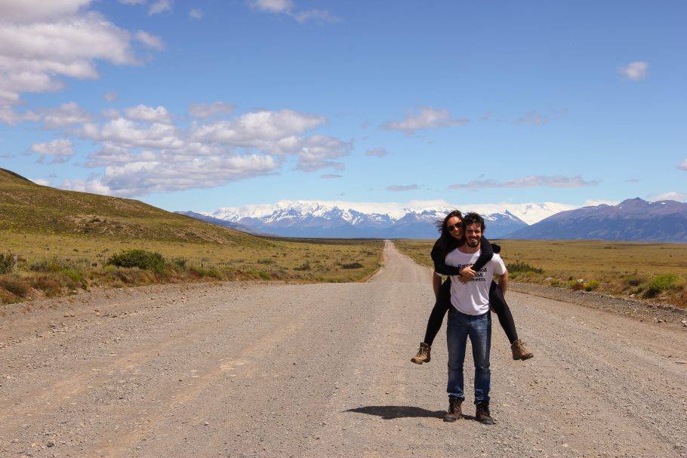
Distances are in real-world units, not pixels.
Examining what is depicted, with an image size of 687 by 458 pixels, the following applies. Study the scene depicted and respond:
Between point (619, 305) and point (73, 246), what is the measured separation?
5380cm

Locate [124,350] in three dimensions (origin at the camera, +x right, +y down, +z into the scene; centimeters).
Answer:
(-409, 226, 1036)

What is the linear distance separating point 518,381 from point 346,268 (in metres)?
50.6

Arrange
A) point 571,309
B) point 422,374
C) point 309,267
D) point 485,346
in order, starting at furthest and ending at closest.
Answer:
point 309,267
point 571,309
point 422,374
point 485,346

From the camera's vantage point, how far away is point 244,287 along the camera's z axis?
2705cm

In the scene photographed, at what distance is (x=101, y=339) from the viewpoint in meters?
11.5

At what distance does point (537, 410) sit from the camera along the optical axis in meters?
6.85

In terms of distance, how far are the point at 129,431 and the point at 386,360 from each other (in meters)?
4.96

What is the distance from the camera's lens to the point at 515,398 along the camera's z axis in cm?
751

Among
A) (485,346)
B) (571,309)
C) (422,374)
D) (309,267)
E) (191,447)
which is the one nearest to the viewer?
(191,447)

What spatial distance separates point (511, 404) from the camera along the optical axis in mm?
7180

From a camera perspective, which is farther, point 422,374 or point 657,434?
point 422,374

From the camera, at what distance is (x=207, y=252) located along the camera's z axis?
232 ft

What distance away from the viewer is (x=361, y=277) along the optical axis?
4959cm

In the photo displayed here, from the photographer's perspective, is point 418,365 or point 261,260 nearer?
point 418,365

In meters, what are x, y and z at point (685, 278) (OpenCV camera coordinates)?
(14.59, 2.13, 23.75)

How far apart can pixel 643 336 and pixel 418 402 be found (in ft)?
30.4

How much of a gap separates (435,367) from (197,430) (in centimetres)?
466

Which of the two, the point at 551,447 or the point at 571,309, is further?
the point at 571,309

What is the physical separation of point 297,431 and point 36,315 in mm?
11736

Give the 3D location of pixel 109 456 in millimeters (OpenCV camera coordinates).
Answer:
(-2195, 2135, 5207)

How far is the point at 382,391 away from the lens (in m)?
7.72

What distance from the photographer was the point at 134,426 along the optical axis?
6070 millimetres
